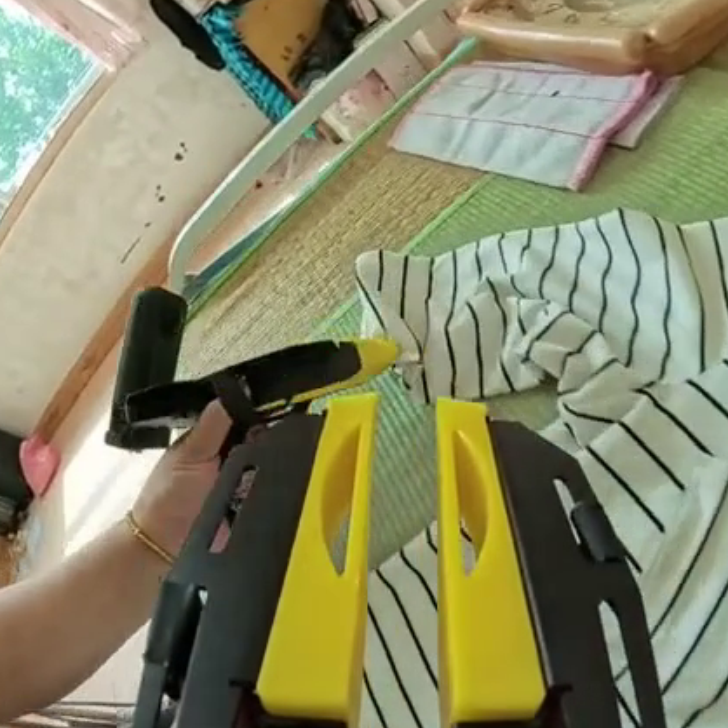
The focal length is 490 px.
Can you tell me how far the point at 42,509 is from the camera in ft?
8.502

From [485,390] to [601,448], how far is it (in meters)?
0.103

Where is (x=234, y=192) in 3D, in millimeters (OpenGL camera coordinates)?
(-196, 258, -700)

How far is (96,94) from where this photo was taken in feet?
6.691

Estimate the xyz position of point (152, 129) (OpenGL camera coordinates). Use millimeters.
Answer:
(-1094, 1212, -2250)

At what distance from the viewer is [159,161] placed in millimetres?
2366

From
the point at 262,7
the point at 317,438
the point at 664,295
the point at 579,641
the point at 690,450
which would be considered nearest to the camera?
the point at 579,641

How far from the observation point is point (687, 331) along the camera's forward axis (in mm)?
254

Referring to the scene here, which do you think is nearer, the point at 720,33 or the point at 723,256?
the point at 723,256

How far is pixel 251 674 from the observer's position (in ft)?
0.191

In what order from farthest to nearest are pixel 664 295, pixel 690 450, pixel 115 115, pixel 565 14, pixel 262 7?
pixel 115 115 > pixel 262 7 > pixel 565 14 > pixel 664 295 > pixel 690 450

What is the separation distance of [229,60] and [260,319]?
178.3cm

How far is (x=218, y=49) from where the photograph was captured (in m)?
1.772

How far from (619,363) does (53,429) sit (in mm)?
3613

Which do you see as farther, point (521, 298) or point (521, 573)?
point (521, 298)

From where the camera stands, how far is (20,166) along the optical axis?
7.357ft

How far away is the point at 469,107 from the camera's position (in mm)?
515

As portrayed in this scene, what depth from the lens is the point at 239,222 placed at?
228.1 centimetres

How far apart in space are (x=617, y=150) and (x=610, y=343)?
0.665ft

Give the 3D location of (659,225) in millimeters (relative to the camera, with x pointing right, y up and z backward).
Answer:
(196, 98, -284)

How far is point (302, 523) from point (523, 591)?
3.9 centimetres

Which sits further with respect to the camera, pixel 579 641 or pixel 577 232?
pixel 577 232

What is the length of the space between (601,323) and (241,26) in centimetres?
193.7
